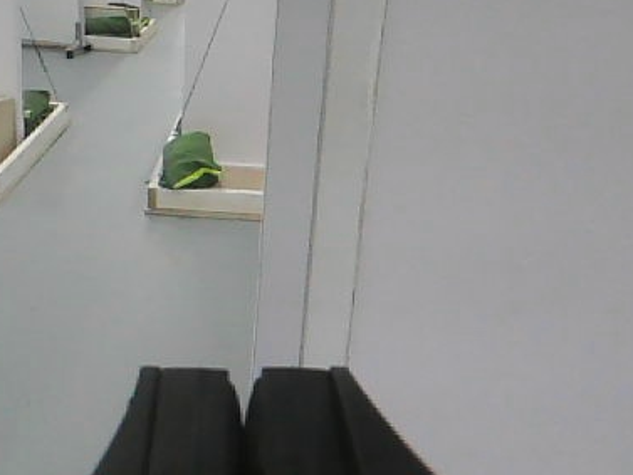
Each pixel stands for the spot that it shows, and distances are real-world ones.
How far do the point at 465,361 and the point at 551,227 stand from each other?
0.345ft

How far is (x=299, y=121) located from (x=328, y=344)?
15.5cm

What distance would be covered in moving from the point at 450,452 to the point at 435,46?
280mm

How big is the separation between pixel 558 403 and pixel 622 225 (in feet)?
0.426

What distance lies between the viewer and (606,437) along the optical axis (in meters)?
0.595

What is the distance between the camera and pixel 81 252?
239.9 centimetres

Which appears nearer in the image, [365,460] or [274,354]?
[365,460]

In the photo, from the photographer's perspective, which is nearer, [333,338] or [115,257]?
[333,338]

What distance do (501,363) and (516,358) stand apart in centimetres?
1.0

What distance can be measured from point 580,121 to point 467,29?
90 millimetres

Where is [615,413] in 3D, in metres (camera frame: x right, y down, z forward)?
(0.199, 0.118, 0.589)

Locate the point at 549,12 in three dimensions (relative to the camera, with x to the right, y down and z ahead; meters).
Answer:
(0.132, -0.129, 0.489)

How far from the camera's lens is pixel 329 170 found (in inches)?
19.89

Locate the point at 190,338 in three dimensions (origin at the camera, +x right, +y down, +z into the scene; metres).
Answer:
(-0.306, 0.245, 2.015)

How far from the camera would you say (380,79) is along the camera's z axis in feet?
1.617

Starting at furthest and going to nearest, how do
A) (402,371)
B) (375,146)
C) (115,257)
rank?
(115,257)
(402,371)
(375,146)

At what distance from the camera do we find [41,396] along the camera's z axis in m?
1.727

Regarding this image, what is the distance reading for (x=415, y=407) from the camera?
578mm

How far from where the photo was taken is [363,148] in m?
0.504

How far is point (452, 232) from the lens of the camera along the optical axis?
1.752ft

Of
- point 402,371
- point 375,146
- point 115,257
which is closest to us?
point 375,146

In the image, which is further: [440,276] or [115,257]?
[115,257]

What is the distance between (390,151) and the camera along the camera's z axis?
51.1 centimetres
